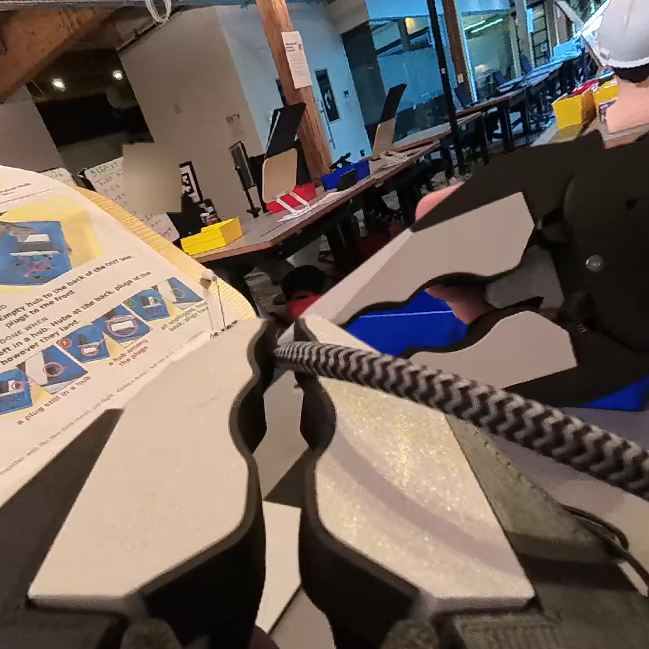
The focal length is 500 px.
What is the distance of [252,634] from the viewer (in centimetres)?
30.3

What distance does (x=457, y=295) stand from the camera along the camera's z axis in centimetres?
22.6

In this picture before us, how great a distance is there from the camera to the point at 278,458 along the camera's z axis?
19.93 inches

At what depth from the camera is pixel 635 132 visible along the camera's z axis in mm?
1556

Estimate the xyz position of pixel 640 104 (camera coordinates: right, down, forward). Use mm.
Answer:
(917, -631, 1635)

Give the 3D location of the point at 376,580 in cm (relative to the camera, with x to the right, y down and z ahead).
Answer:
(0.6, 3.4, 6.3)

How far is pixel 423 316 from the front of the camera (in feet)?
1.555

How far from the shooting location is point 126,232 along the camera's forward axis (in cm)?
41.1

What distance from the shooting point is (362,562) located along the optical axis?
65 millimetres

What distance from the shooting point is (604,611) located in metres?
0.062

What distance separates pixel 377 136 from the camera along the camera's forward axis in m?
3.720

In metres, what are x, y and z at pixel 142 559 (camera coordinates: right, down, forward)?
(-0.025, 0.032, 0.063)
